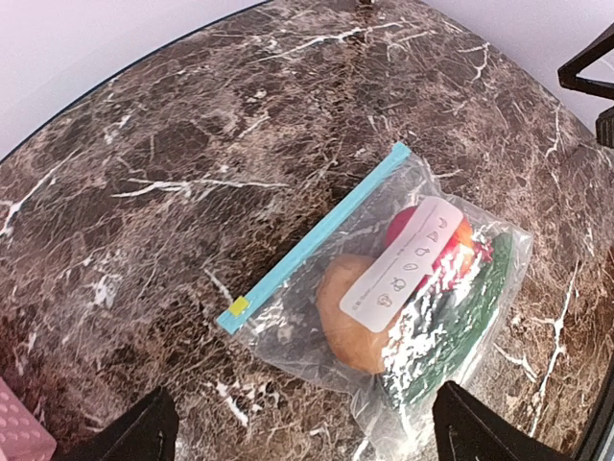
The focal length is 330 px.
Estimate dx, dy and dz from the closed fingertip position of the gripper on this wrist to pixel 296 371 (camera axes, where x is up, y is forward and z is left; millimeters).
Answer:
(-52, 145, 4)

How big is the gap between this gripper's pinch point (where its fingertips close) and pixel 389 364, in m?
0.129

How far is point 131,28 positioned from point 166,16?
0.179 ft

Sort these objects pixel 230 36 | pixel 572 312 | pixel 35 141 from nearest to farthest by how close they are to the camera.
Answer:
1. pixel 572 312
2. pixel 35 141
3. pixel 230 36

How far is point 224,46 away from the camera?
384 millimetres

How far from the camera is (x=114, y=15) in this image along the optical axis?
12.28 inches

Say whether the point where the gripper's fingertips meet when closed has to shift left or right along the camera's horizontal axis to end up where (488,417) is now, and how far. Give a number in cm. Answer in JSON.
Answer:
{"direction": "right", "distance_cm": 4.6}

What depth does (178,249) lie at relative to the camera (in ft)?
0.880

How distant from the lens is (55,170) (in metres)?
0.288

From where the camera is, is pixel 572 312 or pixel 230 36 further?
pixel 230 36

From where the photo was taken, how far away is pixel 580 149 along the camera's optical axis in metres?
0.390

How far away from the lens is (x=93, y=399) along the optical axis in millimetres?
208

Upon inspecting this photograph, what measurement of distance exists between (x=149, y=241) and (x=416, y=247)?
21.8 centimetres

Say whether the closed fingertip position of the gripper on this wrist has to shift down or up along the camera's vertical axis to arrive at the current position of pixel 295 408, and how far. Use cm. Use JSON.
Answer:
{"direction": "down", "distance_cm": 8.0}

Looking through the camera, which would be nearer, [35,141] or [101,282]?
[101,282]

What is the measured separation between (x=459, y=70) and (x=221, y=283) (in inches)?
17.56

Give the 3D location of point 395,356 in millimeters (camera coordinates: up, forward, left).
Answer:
(-83, 203, -65)

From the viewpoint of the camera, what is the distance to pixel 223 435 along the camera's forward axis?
0.693ft

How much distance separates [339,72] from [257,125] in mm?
137

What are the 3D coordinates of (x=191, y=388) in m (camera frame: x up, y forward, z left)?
(-0.120, 0.224, 0.082)

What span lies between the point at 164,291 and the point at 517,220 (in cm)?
36.7

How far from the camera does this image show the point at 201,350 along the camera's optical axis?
0.237m

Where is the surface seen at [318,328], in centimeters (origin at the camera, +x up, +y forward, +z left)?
(-7.6, 25.2, -1.6)

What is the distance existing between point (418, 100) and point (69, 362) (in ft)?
1.533

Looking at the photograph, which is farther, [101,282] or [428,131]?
[428,131]

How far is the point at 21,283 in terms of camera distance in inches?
9.30

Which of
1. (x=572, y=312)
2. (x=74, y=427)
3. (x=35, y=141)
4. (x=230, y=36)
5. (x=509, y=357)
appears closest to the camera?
(x=74, y=427)
